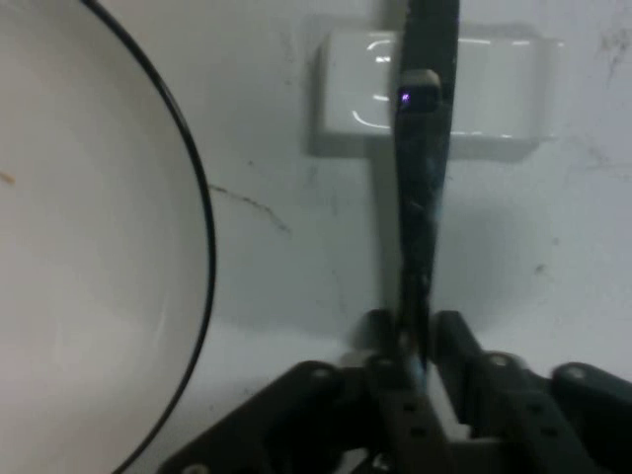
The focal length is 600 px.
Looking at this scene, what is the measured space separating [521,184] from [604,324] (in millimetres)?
56

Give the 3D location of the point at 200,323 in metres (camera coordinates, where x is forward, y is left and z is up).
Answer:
(0.183, 0.035, -0.027)

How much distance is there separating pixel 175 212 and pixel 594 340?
14.6 cm

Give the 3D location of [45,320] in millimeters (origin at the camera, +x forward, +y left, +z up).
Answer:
(195, 87, -27)

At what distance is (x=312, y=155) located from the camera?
192mm

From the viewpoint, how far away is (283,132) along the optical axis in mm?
191

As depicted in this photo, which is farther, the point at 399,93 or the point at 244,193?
the point at 244,193

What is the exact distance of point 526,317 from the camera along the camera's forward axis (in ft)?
0.664

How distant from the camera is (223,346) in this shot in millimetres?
201

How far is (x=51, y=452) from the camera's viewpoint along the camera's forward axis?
0.643 feet

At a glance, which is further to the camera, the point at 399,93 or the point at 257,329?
the point at 257,329

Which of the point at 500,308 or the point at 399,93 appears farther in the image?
the point at 500,308

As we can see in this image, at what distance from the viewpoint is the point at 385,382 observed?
12.6 centimetres

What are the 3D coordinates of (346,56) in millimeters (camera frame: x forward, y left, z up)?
(173, -8, 52)

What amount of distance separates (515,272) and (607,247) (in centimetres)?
3.1

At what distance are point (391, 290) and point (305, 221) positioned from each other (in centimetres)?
3.7

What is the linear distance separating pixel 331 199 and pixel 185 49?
6.5 centimetres

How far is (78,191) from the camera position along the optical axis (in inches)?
7.43

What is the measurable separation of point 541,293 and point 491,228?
28 millimetres

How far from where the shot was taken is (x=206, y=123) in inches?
7.49

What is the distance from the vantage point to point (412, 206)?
0.569 ft
